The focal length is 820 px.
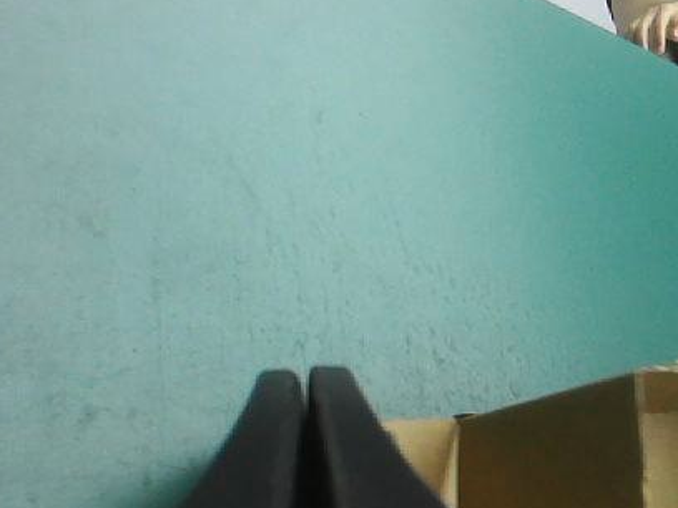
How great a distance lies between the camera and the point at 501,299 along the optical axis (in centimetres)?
50.3

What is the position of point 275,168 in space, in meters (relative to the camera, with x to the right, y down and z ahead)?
(-0.034, -0.045, 0.430)

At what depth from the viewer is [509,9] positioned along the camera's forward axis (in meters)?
0.65

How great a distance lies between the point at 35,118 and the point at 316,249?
0.15m

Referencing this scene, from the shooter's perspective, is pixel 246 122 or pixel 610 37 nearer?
pixel 246 122

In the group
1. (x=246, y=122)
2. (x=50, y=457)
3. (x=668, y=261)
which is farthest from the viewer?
(x=668, y=261)

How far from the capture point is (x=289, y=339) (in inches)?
15.60

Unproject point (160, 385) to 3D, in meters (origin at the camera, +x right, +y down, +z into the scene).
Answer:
(-0.075, 0.056, 0.346)

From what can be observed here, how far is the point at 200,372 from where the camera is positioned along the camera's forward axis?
0.36 meters

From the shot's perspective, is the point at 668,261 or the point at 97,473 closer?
the point at 97,473

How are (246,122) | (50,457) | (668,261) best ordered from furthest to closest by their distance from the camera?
(668,261), (246,122), (50,457)

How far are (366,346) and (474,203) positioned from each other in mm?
146

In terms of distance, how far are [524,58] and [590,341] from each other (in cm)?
22.4

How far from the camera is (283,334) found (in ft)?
1.29

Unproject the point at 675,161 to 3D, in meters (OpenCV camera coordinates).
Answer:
(0.284, -0.079, 0.711)

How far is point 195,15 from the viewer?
435 mm

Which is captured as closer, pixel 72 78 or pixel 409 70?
pixel 72 78

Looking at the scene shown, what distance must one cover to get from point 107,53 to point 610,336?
36.8 centimetres

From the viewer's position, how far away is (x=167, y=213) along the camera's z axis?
1.241ft

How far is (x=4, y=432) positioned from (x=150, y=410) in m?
0.06

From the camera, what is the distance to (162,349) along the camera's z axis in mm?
352

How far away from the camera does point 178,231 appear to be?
0.38 meters

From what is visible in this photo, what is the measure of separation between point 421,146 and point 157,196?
195 millimetres
